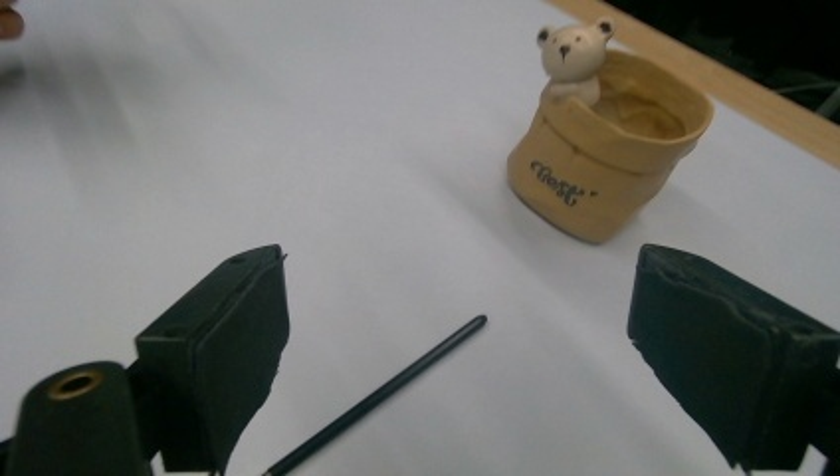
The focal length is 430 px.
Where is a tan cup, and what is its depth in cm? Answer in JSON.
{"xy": [593, 159], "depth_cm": 20.6}
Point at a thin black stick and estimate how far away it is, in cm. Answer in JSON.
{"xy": [424, 361], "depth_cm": 19.7}
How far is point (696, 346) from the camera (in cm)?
7.5
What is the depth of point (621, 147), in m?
0.194
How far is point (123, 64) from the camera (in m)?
0.325
